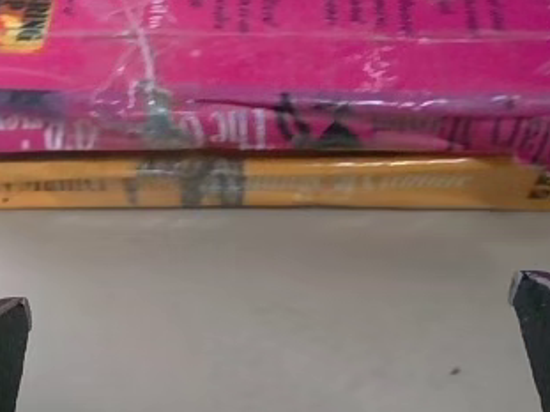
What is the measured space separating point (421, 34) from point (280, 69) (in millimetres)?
39

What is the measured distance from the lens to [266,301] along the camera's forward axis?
177mm

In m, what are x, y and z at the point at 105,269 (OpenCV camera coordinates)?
(-0.045, 0.017, 0.180)

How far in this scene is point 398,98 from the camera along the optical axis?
0.177 m

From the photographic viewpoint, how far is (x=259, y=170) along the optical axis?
192mm

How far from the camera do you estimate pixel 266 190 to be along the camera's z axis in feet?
0.640

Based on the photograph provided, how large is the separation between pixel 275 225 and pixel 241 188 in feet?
0.047

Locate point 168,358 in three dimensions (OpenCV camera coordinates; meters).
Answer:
(-0.026, 0.037, 0.165)

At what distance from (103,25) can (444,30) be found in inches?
3.52

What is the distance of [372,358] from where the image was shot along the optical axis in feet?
0.557

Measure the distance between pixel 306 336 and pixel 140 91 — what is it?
0.243 ft

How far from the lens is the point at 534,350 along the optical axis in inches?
3.83

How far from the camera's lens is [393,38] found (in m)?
0.188

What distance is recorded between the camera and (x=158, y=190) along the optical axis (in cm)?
19.4

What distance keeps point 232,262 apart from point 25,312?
9.1 cm

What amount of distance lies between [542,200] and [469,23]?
0.169ft

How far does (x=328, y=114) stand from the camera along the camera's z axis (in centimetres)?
17.8

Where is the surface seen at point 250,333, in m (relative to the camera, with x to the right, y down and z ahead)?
(-0.006, 0.032, 0.172)
